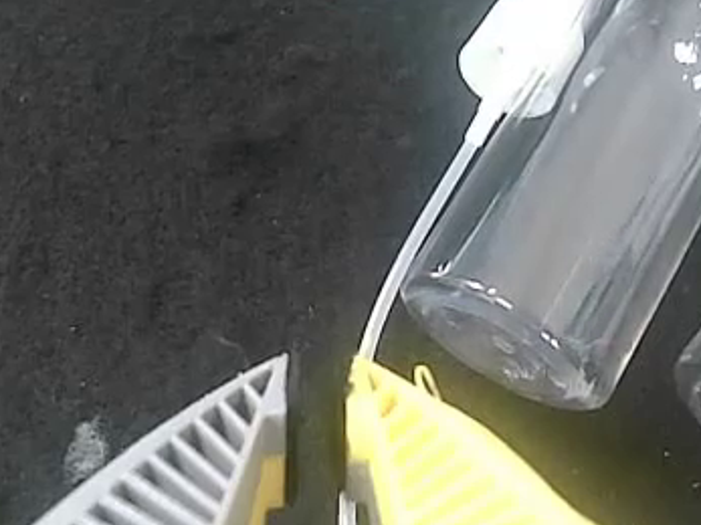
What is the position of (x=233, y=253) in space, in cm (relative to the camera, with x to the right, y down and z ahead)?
(-2.7, -0.2, 21.2)

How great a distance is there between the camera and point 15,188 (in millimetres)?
235

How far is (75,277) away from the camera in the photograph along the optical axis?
218 mm

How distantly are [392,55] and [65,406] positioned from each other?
113mm

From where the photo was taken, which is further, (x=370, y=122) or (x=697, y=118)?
(x=370, y=122)

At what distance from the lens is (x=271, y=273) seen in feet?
0.68

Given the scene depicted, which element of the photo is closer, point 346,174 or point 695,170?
point 695,170

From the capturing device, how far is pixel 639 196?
168 millimetres

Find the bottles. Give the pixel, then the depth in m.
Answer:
[609, 196], 0.167 m

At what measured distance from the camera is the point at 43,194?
0.23m

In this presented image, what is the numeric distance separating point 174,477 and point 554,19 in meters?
0.13

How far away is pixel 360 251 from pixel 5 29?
0.433 feet

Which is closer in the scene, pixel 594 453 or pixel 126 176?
pixel 594 453

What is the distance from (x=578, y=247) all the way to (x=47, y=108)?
15.2 centimetres

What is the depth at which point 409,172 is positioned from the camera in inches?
8.36

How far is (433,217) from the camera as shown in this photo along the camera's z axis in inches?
8.05

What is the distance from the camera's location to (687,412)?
176 millimetres

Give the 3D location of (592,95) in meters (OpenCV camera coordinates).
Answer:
(0.048, -0.033, 0.179)
